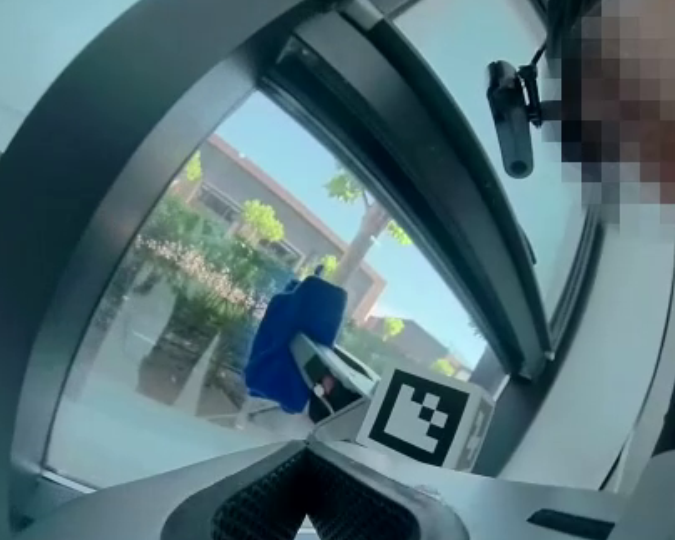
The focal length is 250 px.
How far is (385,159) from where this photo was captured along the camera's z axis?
0.959 ft

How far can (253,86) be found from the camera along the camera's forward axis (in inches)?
9.62

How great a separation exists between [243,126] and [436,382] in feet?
1.010

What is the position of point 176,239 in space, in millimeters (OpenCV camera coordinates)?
(-173, -39, 244)

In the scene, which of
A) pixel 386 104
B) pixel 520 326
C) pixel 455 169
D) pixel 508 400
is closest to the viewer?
pixel 386 104

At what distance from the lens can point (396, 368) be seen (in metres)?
0.162

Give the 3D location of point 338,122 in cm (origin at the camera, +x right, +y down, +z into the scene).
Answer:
(0.4, -16.4, 27.3)

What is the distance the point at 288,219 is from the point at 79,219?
22.9 centimetres

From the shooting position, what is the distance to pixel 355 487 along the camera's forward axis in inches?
2.50

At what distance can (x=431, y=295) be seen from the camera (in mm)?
457

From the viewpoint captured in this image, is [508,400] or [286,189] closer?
[286,189]

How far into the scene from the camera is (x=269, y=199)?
0.295 meters

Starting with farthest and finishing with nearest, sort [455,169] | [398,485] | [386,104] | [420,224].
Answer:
[420,224]
[455,169]
[386,104]
[398,485]

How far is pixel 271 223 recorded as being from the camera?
301mm

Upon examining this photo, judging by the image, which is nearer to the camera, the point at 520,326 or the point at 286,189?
the point at 286,189

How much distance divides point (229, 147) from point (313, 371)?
253 millimetres

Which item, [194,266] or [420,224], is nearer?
[194,266]

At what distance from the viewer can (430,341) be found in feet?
1.610

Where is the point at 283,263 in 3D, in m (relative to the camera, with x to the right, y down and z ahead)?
(-0.068, -0.010, 0.317)

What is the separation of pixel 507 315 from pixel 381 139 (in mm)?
366

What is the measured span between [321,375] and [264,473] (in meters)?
0.145

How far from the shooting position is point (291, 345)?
9.90 inches

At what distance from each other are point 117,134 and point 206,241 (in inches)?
6.76
